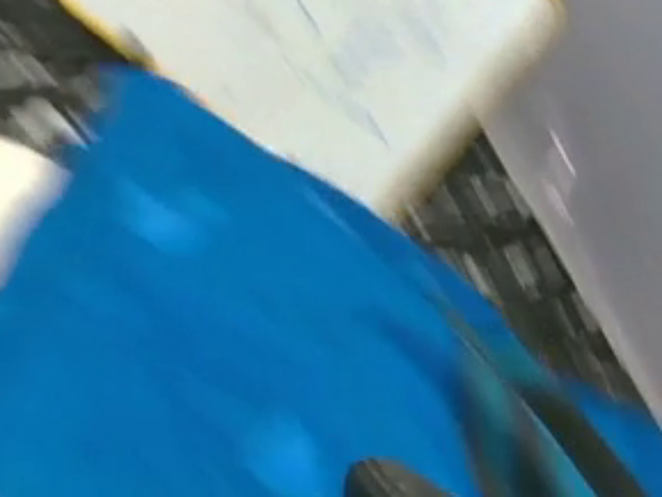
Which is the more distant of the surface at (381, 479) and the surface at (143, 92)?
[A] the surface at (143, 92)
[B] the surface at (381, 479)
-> [A] the surface at (143, 92)
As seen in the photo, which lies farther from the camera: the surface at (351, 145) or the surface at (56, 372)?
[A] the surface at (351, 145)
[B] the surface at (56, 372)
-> [A] the surface at (351, 145)
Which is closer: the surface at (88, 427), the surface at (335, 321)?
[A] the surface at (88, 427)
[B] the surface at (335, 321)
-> [A] the surface at (88, 427)
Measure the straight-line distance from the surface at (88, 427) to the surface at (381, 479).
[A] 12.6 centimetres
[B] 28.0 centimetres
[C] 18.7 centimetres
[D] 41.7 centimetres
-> [A] 12.6 centimetres
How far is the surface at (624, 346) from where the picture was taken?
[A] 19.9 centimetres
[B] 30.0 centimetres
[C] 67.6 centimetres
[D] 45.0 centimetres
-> [C] 67.6 centimetres
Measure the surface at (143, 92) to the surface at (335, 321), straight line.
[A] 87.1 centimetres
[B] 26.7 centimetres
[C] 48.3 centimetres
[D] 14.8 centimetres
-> [D] 14.8 centimetres
